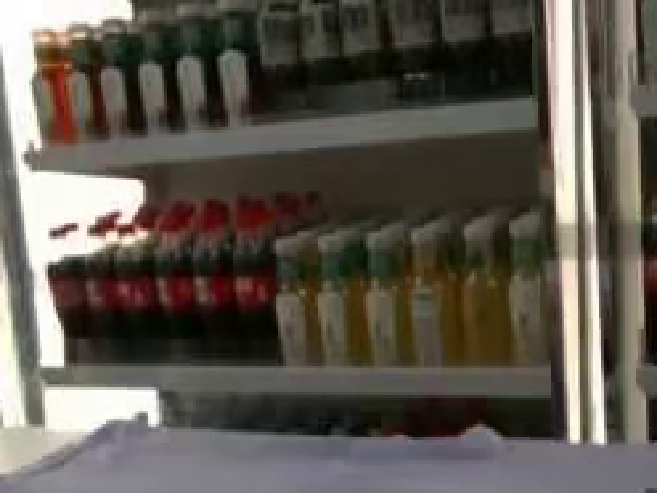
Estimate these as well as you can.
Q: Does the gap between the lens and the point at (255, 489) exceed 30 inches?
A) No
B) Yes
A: A
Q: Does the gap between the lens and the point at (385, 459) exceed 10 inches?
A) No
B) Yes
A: B
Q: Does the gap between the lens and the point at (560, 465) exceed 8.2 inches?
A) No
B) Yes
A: B
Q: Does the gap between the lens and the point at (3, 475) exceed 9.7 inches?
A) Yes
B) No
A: A
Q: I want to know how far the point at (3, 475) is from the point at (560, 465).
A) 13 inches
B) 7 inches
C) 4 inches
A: A
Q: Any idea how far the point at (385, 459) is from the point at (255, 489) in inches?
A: 3 inches.
